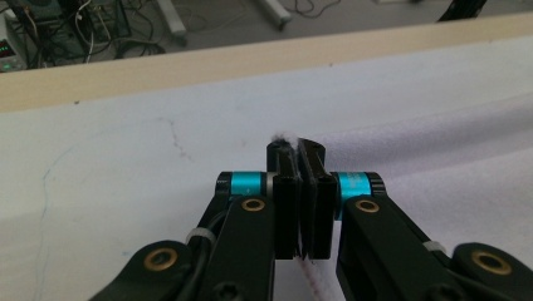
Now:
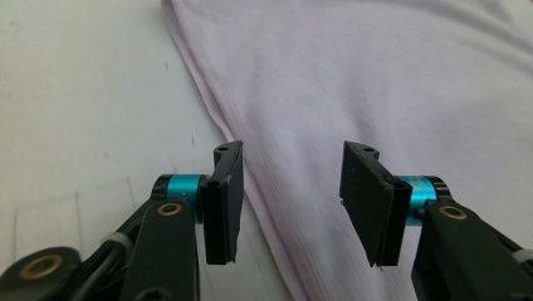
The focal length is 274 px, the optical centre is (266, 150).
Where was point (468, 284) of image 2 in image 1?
on the gripper
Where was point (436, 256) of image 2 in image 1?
on the gripper
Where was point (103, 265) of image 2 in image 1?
on the gripper
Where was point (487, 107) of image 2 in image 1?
out of view
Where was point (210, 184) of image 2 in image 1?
on the gripper
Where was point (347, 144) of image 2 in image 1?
on the gripper
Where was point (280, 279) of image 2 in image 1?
out of view
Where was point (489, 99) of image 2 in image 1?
out of view
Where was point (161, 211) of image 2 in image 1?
on the gripper
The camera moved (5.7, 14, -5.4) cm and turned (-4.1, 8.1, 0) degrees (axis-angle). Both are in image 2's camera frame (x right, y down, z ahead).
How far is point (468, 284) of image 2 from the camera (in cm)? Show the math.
In image 1: it moves with the camera, so can't triangulate
Depth ≈ 5.0 cm
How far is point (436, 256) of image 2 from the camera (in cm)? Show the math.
In image 1: it moves with the camera, so can't triangulate
Depth ≈ 6.2 cm
